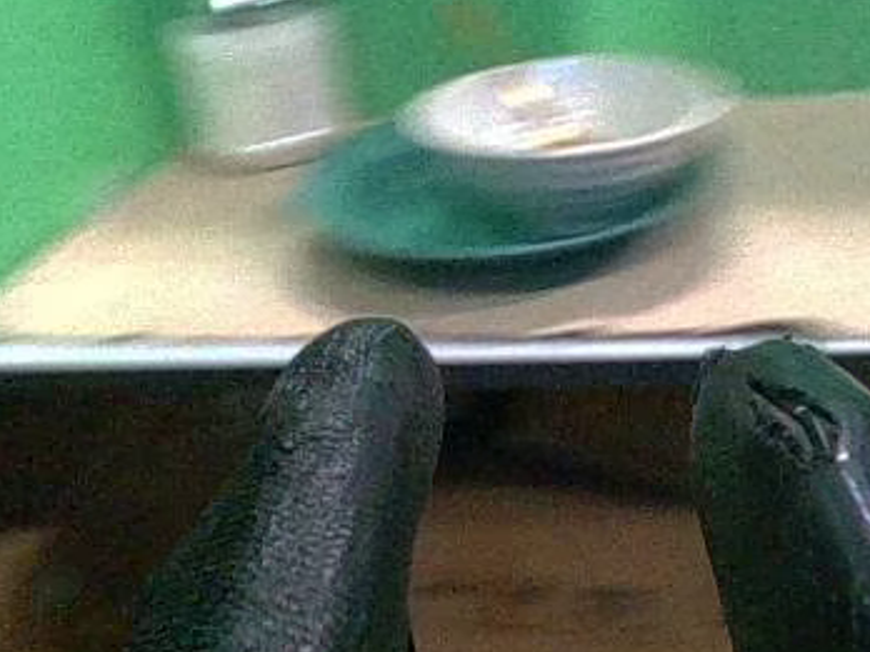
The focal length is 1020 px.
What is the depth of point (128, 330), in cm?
48.9
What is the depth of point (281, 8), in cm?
64.2
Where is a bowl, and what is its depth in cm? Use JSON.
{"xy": [631, 108], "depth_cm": 55.0}
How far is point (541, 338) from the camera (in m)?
0.435
